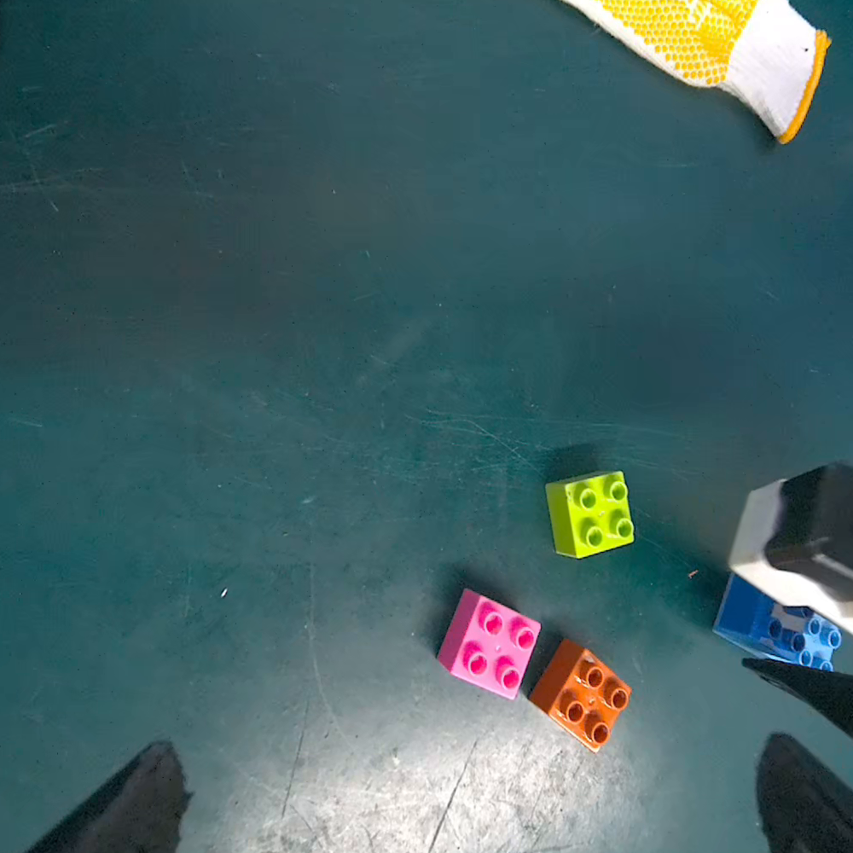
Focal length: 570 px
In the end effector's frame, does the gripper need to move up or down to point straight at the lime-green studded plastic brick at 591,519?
down
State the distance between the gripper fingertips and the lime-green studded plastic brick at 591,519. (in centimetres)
16.9
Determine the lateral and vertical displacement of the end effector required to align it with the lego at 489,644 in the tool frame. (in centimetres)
right 0.6, down 10.3
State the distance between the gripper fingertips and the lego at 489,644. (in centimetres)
14.6
